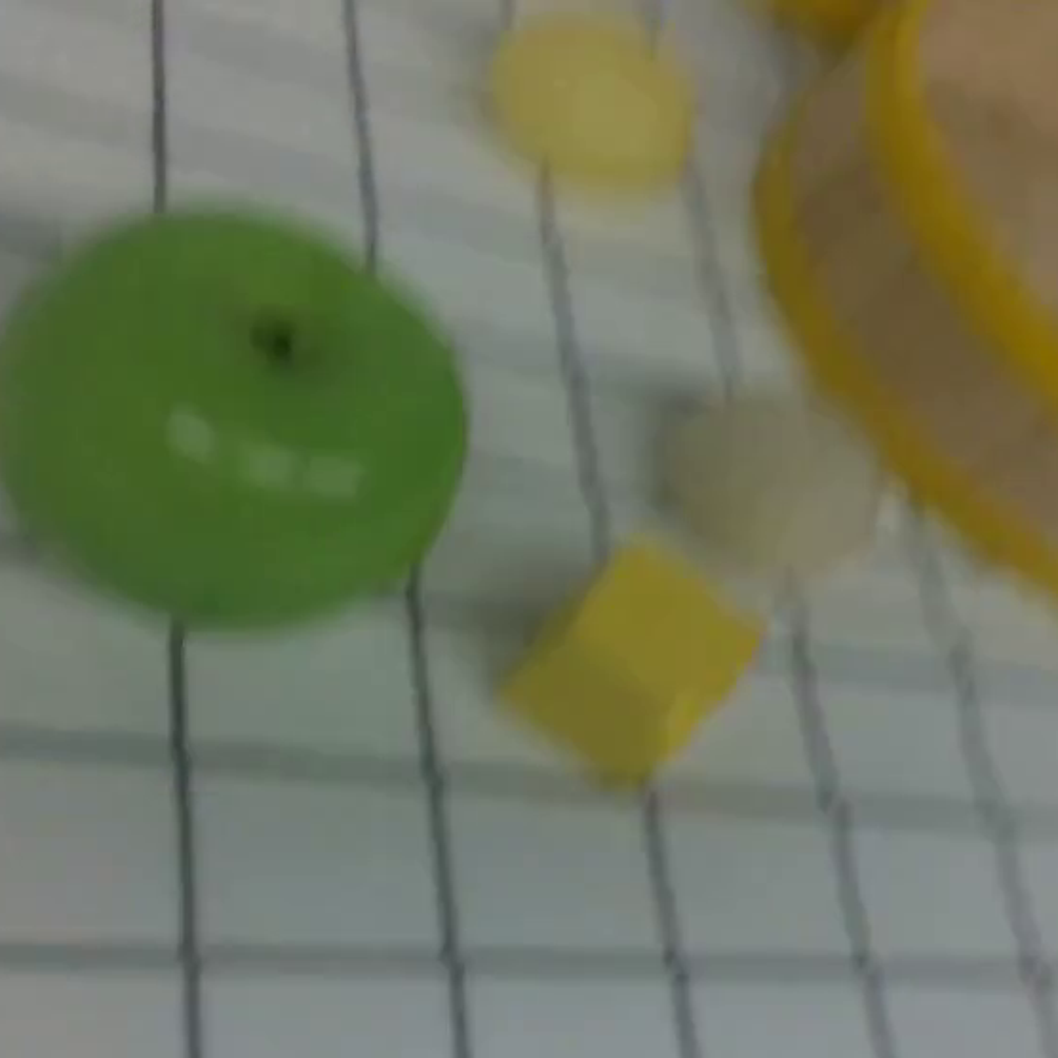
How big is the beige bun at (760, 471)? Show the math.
Real span ≈ 4.7 cm
Edges: (722, 395), (813, 577)
Apparent span = √((813 − 722)² + (577 − 395)²) = 203 px
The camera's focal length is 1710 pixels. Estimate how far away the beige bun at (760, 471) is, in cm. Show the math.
Distance from the camera = focal length × real span ÷ apparent span = 1710 × 4.7 ÷ 203 = 39.6 cm
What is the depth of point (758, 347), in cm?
43.3
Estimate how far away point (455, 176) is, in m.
0.41
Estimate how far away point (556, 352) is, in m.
0.40
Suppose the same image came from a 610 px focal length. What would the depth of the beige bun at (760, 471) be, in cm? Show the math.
Distance from the camera = focal length × real span ÷ apparent span = 610 × 4.7 ÷ 203 = 14.1 cm
